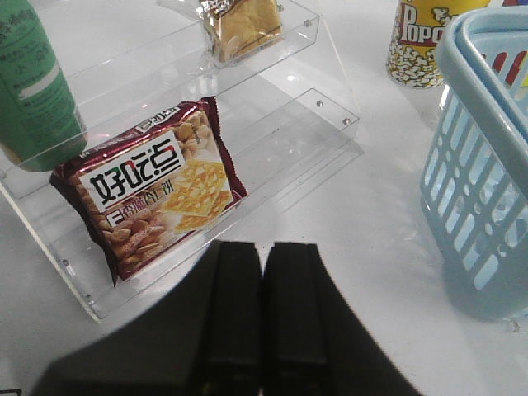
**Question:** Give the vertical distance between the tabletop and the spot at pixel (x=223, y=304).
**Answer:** 26.9 centimeters.

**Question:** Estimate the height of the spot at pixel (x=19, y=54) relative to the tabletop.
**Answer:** 20.1 centimeters.

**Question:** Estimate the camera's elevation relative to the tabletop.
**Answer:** 35.2 centimeters.

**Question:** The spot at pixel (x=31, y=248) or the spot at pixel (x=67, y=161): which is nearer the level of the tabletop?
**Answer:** The spot at pixel (x=31, y=248).

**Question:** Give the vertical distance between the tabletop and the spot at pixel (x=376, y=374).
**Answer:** 27.8 centimeters.

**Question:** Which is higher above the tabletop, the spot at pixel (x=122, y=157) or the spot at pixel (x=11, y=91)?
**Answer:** The spot at pixel (x=11, y=91).

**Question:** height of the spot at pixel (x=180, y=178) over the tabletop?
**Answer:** 8.3 centimeters.

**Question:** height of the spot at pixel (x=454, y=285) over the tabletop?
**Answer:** 0.0 centimeters.

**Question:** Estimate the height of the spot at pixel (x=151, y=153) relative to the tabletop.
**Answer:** 11.5 centimeters.

